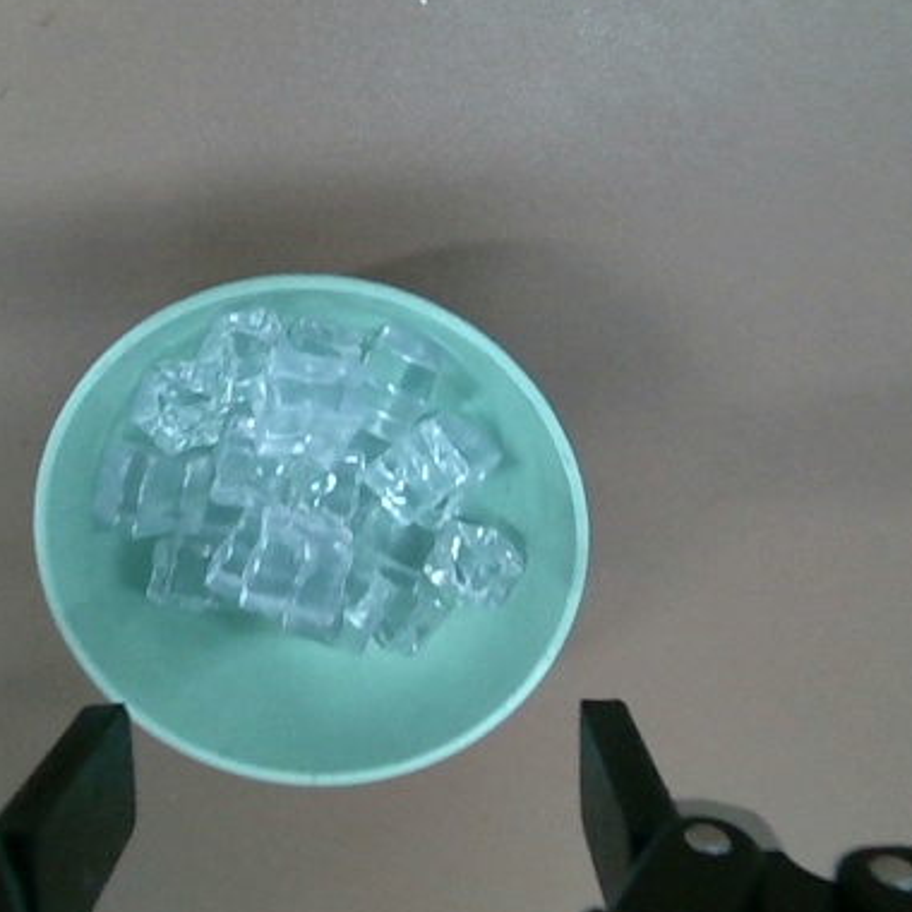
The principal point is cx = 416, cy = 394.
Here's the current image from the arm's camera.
Using camera axes x right, y down, z forward, what displacement in m would take the gripper's fingertips to the ice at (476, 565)? (0.028, -0.013, 0.093)
